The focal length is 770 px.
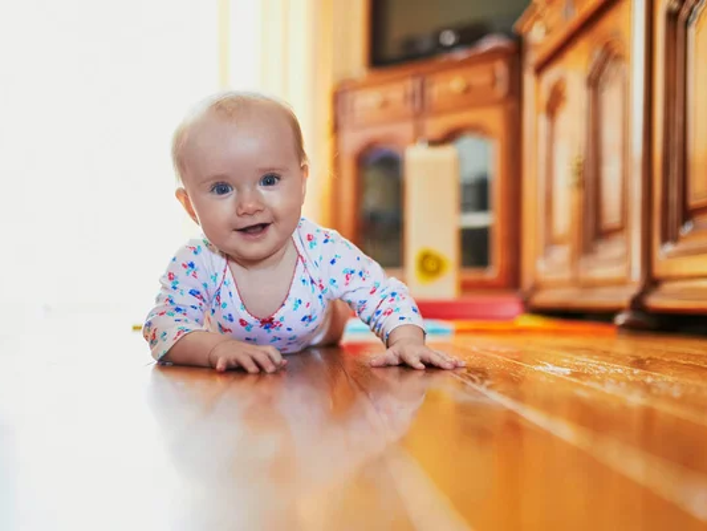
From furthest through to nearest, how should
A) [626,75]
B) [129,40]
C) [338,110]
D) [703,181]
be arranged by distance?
[338,110], [129,40], [626,75], [703,181]

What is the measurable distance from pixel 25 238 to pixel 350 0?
5.81 ft

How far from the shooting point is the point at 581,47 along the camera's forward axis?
1.89 meters

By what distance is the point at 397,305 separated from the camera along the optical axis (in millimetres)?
1012

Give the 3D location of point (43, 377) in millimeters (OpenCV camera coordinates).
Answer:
(-344, 124, 863)

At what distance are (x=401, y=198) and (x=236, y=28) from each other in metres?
0.88

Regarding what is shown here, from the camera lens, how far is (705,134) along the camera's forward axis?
1284 millimetres

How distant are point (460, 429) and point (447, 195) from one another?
1850 mm

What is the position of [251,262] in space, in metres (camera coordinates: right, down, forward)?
(-0.14, 0.00, 1.06)

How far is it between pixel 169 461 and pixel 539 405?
0.28m

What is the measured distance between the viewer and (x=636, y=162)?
151 centimetres

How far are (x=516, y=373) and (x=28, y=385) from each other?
1.63 ft

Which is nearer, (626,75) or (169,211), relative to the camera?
(626,75)

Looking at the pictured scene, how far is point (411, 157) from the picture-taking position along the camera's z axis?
2333 millimetres

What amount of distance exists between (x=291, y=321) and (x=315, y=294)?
0.17 ft

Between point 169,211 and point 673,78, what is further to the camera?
point 169,211

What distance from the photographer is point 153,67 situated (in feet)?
8.36

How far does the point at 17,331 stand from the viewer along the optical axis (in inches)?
70.5

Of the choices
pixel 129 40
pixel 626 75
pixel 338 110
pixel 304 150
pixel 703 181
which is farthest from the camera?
pixel 338 110

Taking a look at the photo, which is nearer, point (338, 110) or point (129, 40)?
point (129, 40)

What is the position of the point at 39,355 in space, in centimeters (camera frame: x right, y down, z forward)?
(-47, 13, 116)

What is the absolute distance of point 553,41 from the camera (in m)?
2.04

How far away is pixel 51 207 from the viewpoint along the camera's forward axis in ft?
7.27
